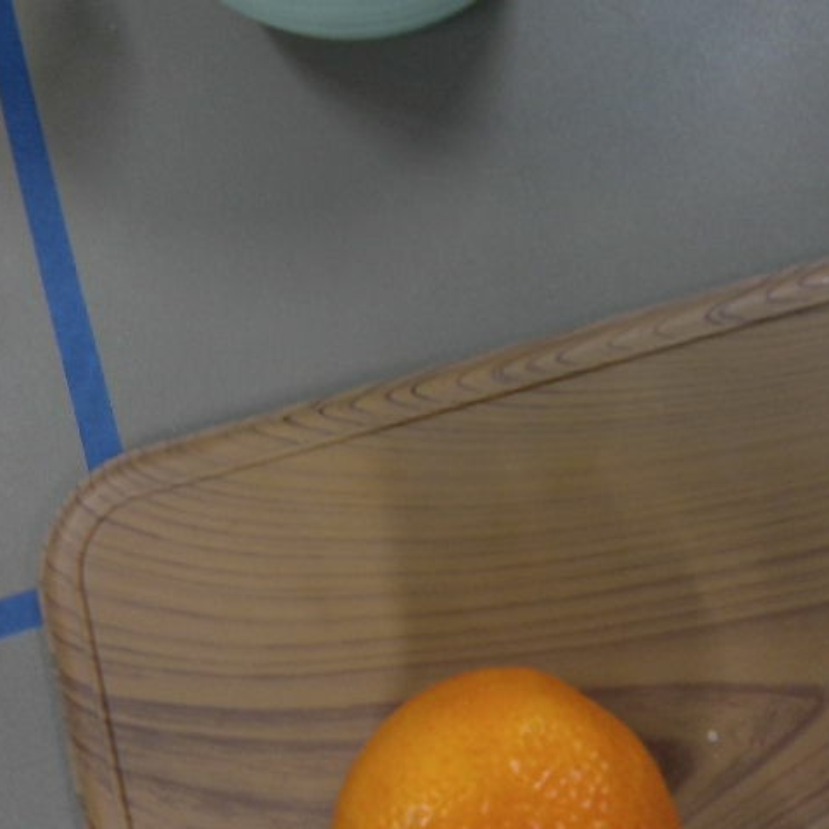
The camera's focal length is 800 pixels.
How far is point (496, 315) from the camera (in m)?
0.23
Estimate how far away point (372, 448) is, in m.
0.21
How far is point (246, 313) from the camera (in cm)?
23.0
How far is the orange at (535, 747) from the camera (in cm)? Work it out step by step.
True size ~ 5.6 cm
Edges: (365, 747), (643, 747)
Size in pixels = 643 - 365 = 278 px
Distance = focal length * true size / size in pixels = 800 * 5.6 / 278 = 16.1 cm
